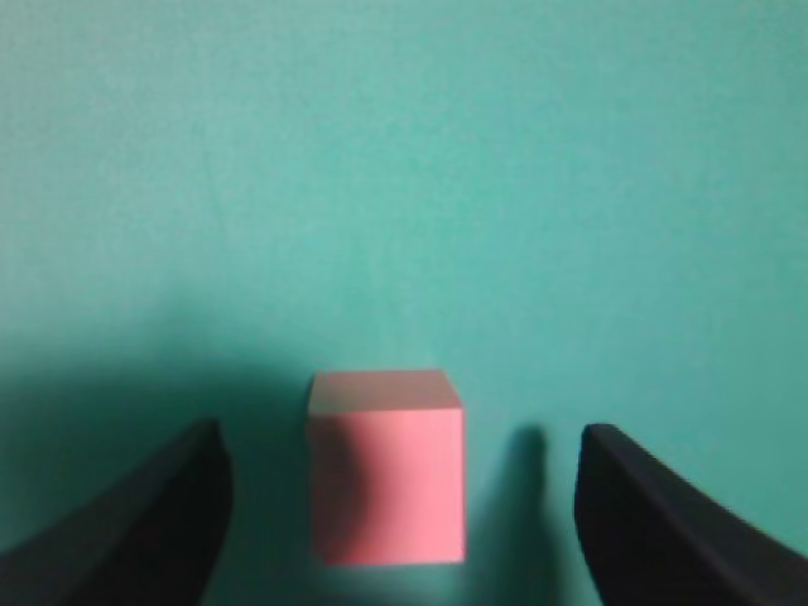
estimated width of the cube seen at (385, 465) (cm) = 2.9
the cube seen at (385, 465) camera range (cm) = 11.9
